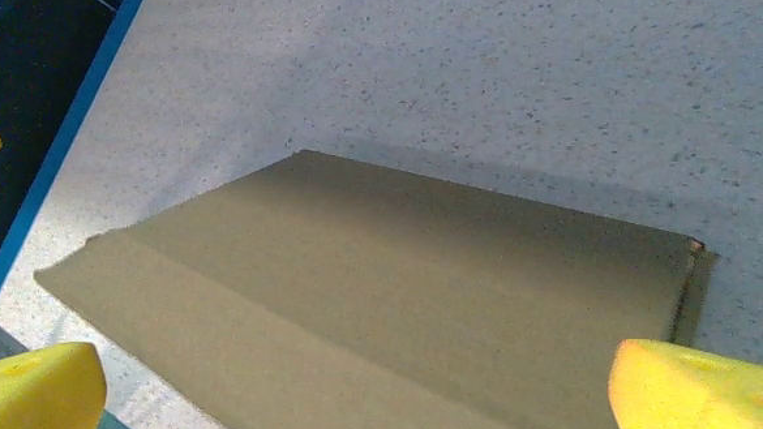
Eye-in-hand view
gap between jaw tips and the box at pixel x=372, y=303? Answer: 0.126 m
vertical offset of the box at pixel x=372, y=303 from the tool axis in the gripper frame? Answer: down: 0.072 m
